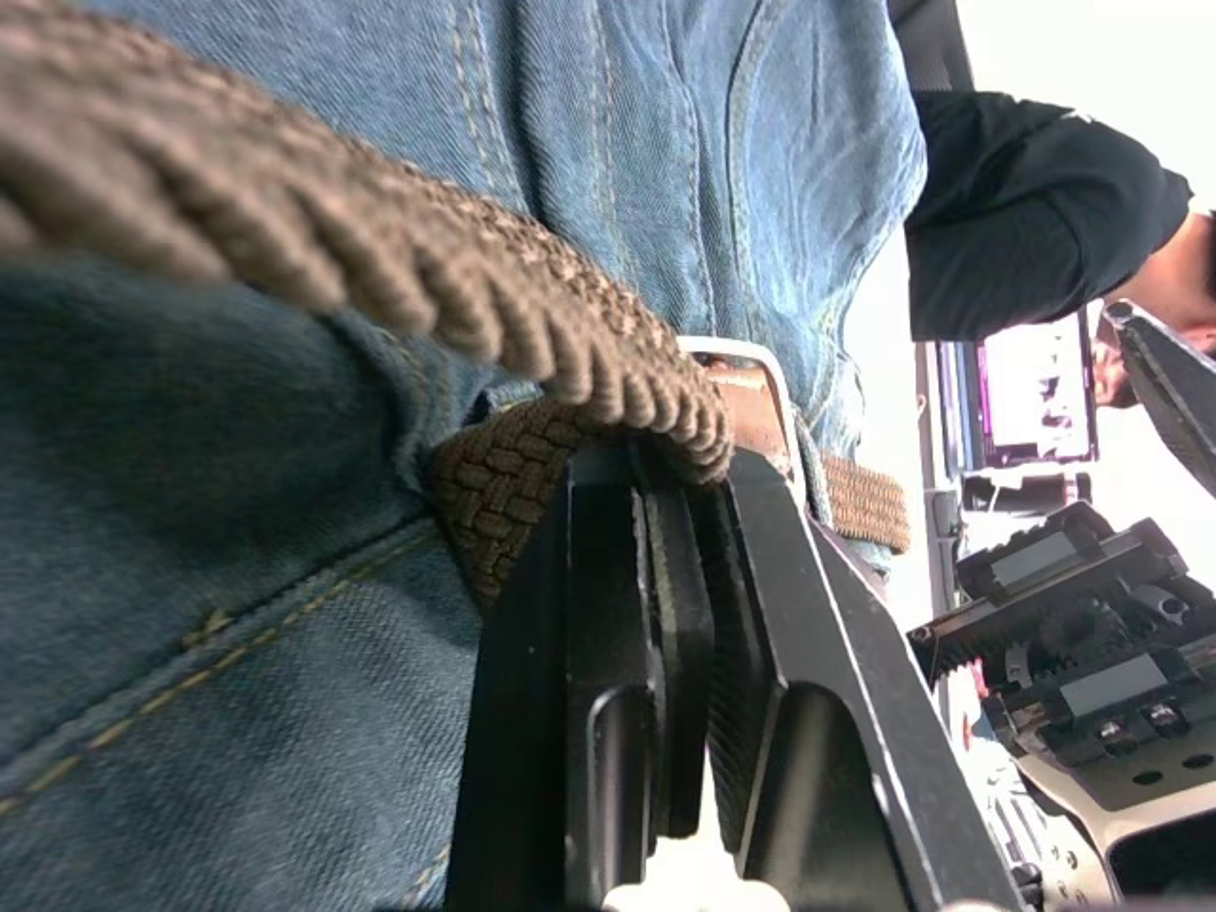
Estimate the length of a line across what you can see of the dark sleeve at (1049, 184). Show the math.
Real size ≈ 24.0 cm
Endpoints: (1043, 320), (1053, 107)
Size in pixels = √((1053 - 1043)² + (320 - 107)²) = 213 px
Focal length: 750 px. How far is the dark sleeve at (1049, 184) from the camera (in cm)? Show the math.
Depth = focal length × real size / size in pixels = 750 × 24.0 / 213 = 84.5 cm
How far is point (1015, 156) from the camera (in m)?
0.82
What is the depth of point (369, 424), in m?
0.10
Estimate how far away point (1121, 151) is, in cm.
82.5
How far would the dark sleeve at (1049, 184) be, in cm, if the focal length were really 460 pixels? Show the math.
Depth = focal length × real size / size in pixels = 460 × 24.0 / 213 = 51.8 cm
